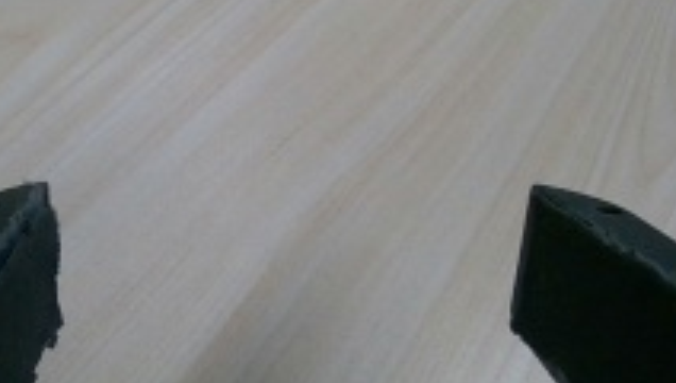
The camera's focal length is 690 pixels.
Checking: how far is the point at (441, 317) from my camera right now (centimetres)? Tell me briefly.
Along the camera's viewing axis, the point at (441, 317) is 18.4 cm out.
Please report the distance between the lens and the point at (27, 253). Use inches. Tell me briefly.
The point at (27, 253) appears at a camera distance of 3.2 in.
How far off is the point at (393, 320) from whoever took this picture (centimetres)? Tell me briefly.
The camera sees the point at (393, 320) at a depth of 17.9 cm.
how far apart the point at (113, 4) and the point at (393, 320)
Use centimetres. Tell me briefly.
Taking depth into account, the point at (113, 4) and the point at (393, 320) are 12.5 cm apart.
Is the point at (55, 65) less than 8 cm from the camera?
no
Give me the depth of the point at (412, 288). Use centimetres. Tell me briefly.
Seen from the camera, the point at (412, 288) lies at a depth of 18.6 cm.
